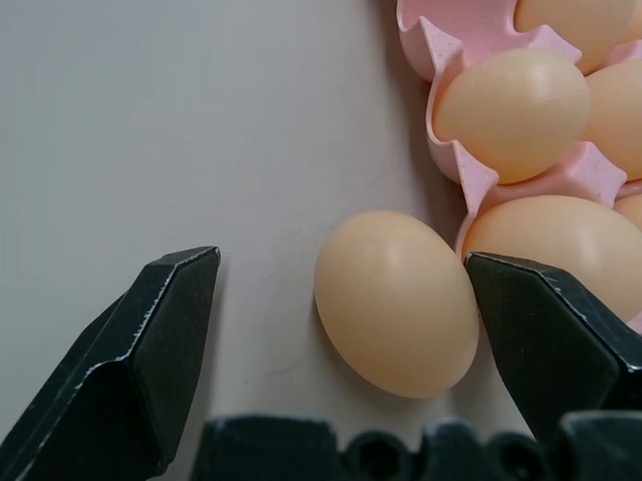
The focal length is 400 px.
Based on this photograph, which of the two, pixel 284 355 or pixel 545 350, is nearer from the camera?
pixel 545 350

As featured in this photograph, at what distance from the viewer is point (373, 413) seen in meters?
0.106

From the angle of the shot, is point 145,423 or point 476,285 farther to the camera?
point 476,285

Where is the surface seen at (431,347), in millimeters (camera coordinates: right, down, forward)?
(26, 24, 88)

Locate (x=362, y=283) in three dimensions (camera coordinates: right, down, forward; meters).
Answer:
(0.011, 0.010, 0.091)

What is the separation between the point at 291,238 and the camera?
0.122 meters

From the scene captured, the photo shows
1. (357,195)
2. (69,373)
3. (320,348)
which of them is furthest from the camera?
(357,195)

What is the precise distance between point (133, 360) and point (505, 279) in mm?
71

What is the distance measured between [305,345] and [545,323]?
0.201 feet

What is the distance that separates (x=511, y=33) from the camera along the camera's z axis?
0.140m

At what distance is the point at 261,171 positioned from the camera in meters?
0.130

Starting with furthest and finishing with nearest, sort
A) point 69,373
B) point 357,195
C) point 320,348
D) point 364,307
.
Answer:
point 357,195
point 320,348
point 364,307
point 69,373

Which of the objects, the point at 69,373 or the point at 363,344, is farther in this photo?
the point at 363,344

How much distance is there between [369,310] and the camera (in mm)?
90

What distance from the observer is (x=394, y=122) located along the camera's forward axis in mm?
152

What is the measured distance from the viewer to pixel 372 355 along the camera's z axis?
0.296ft

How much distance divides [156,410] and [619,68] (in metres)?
0.162

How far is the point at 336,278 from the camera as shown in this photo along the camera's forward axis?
0.095 metres

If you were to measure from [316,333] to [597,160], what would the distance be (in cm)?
9.9

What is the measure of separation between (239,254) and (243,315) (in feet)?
0.060

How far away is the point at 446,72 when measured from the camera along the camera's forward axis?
12.4 centimetres

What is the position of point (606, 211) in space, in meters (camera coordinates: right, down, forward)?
(0.076, -0.007, 0.102)
